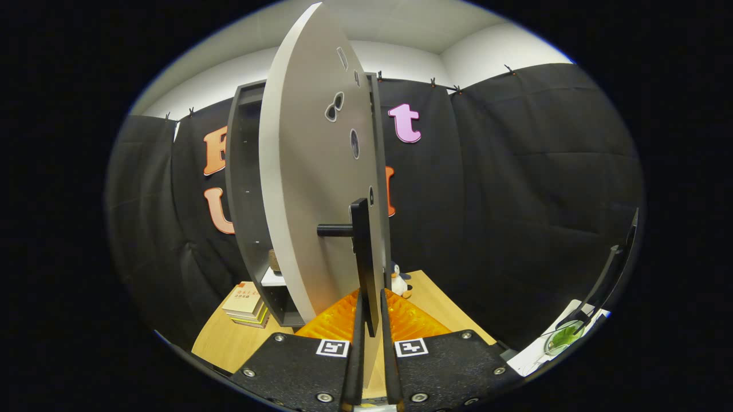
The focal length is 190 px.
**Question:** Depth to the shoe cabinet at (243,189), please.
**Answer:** The shoe cabinet at (243,189) sits about 298 mm away.

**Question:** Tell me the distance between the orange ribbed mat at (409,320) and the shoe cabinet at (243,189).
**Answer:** Just about 361 mm.

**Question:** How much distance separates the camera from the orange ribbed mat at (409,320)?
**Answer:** Roughly 85 mm.

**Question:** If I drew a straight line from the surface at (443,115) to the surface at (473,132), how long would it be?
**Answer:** About 184 mm.

